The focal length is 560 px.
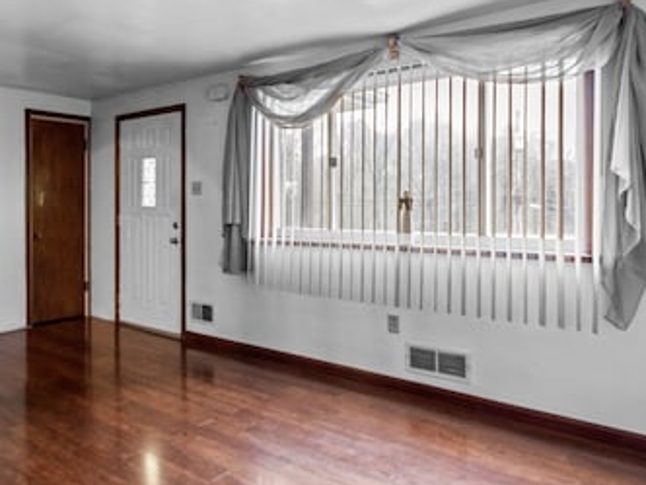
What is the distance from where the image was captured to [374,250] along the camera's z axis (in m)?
3.91

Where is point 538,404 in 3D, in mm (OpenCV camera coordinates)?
(1167, 895, 3533)

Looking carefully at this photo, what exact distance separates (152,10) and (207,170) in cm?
193

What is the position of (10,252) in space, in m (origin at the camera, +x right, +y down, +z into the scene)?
(-3.03, 0.10, 5.01)

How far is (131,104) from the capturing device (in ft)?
17.5

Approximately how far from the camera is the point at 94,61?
4066mm

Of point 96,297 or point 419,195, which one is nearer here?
point 419,195

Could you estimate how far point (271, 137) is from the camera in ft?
14.3

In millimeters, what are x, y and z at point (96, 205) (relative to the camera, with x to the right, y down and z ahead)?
(-2439, -395, 5682)

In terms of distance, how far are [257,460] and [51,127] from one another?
13.7 feet

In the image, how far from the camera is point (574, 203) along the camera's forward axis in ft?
10.8

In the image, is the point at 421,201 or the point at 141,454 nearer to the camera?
the point at 141,454

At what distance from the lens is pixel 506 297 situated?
3506mm

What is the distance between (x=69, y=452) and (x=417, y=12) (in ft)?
10.1

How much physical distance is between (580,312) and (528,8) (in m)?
1.70

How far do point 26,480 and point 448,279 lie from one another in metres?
2.56

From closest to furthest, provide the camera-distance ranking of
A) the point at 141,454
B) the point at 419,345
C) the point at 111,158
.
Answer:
the point at 141,454 → the point at 419,345 → the point at 111,158

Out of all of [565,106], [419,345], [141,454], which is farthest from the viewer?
[419,345]

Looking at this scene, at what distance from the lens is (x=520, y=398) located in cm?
358

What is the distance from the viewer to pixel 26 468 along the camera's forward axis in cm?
250

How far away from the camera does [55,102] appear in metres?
5.30

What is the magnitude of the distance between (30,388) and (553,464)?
120 inches

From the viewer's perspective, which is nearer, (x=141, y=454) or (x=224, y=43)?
(x=141, y=454)
